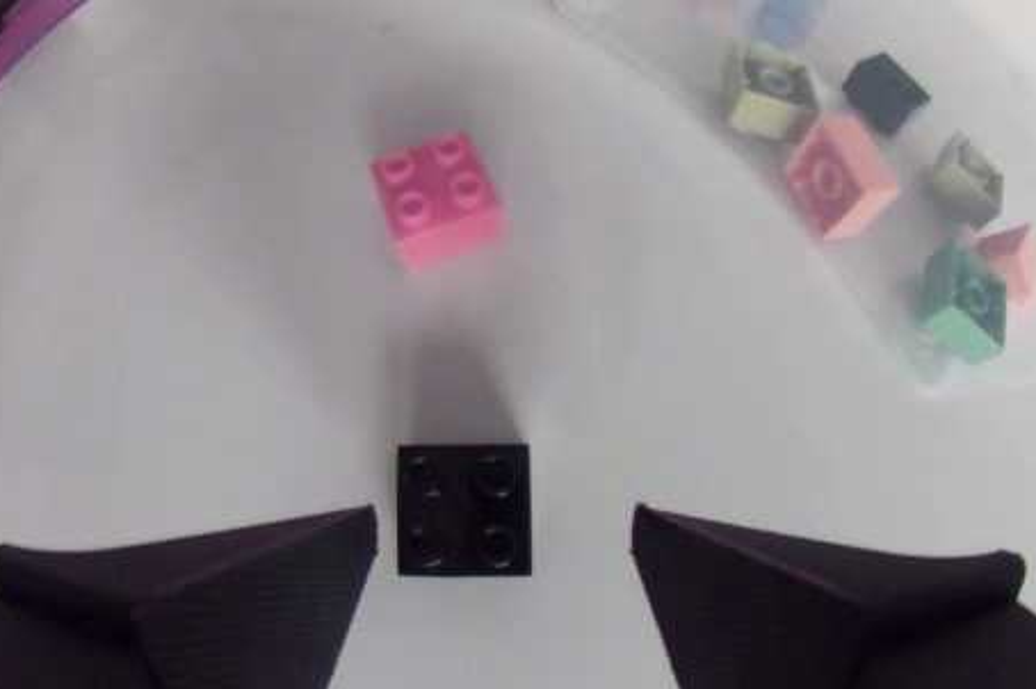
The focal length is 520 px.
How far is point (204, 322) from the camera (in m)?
0.148
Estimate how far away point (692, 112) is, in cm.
16.8
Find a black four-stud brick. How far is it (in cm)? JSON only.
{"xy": [466, 507], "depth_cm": 11.6}
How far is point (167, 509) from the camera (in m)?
0.133
